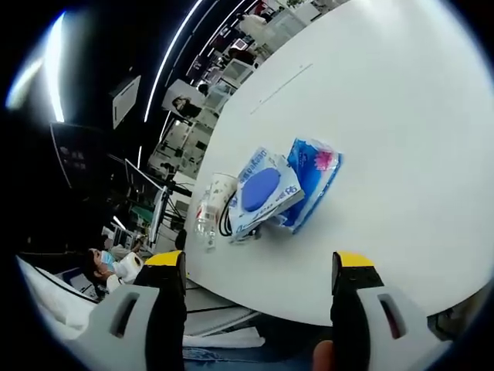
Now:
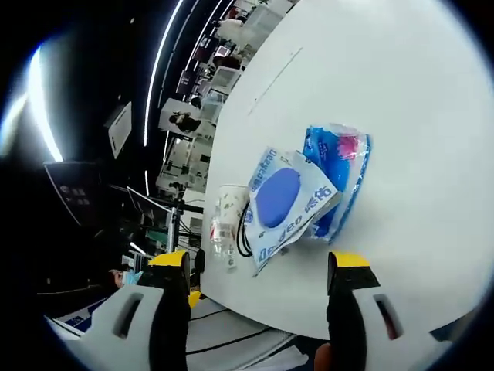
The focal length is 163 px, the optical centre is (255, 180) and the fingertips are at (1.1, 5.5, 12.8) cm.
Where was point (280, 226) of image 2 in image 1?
[256, 211]
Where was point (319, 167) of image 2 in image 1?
[295, 171]
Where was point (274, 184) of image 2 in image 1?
[259, 179]
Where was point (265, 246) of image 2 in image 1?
[242, 223]
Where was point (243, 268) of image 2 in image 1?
[221, 248]
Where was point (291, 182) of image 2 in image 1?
[272, 179]
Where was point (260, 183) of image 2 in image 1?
[248, 177]
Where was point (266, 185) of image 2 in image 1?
[253, 179]
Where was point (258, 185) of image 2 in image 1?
[246, 178]
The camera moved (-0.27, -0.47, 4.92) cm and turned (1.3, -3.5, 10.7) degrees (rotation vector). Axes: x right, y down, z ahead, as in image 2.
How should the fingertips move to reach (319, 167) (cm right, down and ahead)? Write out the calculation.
Same point in image 1: (295, 171)
Lens distortion: too large to triangulate
Estimated depth ≈ 18.1 cm
Right of the camera ≈ 7.6 cm
Down from the camera ≈ -1.6 cm
Offset = (right, down, depth) - fingertips = (7.6, -1.6, 18.1) - (1.1, 5.5, 12.8) = (6.5, -7.1, 5.3) cm
Between the fingers? no
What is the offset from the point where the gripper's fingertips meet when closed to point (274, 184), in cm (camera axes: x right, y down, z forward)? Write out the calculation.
Same point in image 1: (259, 179)
Lens distortion: small
Without the rotation = (259, 179) rotated by (-1.3, 3.5, -10.7) degrees = (269, 181)
Disparity in x = 269 - 274 = -5 px, too small to triangulate
Estimated depth ≈ 21.6 cm
Right of the camera = (x - centre x) · depth / focal length = (274 - 255) · 21.6 / 163 = 2.5 cm
Down from the camera = (y - centre y) · depth / focal length = (184 - 180) · 21.6 / 163 = 0.5 cm
Offset = (right, down, depth) - fingertips = (2.5, 0.5, 21.6) - (1.1, 5.5, 12.8) = (1.4, -5.0, 8.8) cm
Between the fingers? no
